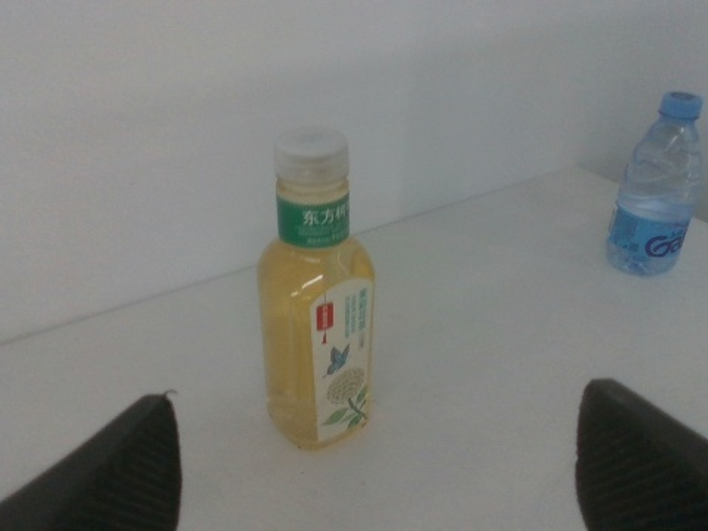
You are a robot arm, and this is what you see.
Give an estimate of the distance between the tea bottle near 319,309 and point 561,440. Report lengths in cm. 19.2 cm
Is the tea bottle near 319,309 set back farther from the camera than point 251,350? no
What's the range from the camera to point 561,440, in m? 0.440 m
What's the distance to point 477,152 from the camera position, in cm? 72.4 cm
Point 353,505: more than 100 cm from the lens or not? no
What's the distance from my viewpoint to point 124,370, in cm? 50.4 cm
